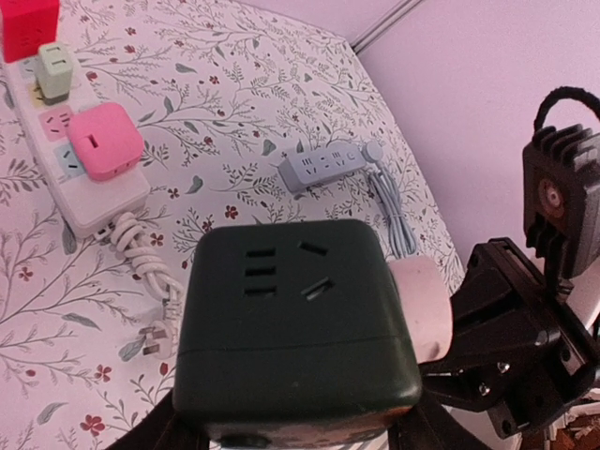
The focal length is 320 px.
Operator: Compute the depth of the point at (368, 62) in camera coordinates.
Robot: 829 mm
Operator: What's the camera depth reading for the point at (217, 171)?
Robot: 357 mm
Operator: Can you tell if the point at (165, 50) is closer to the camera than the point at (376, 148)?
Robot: yes
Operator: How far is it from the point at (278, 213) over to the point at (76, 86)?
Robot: 274 mm
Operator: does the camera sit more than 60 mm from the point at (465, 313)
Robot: yes
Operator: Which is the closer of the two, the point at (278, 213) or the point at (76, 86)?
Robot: the point at (76, 86)
